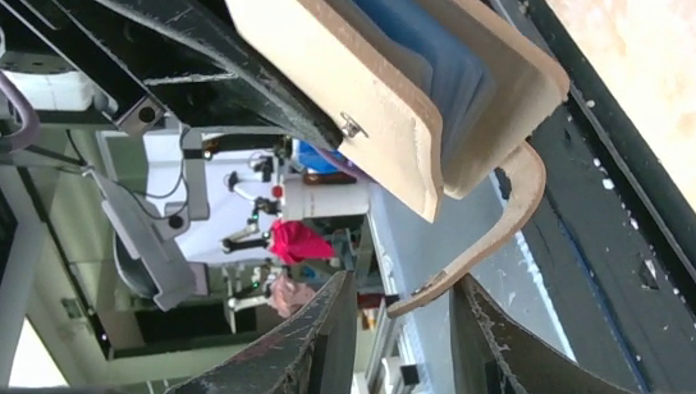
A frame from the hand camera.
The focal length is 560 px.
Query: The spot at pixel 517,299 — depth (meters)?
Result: Looks like 0.468 m.
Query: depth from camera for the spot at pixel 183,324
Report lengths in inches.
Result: That's 195.5 in.
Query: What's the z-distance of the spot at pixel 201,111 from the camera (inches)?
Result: 8.1 in, roughly.
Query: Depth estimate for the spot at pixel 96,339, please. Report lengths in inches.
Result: Approximately 191.7 in.
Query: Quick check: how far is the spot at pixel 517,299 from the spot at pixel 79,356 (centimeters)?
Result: Just about 510.8 cm.
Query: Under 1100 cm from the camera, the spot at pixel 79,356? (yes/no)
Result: yes
